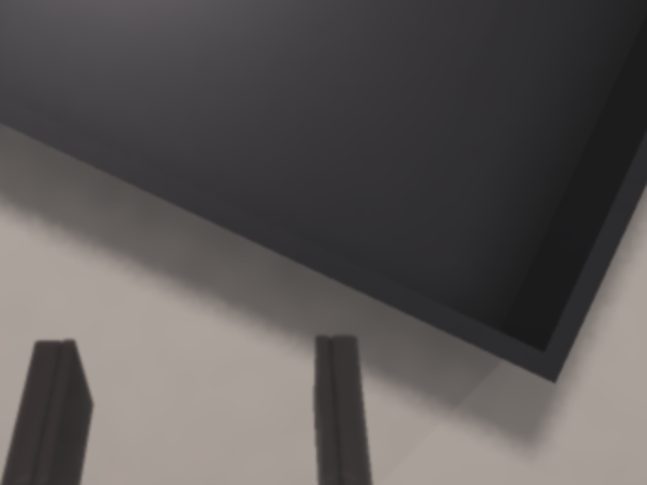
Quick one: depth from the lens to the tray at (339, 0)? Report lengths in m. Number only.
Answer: 0.221
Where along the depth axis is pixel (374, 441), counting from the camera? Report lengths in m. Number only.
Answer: 0.230
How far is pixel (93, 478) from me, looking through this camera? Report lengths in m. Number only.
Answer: 0.220
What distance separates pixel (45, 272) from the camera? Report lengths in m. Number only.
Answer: 0.216
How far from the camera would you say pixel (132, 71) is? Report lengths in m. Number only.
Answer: 0.214
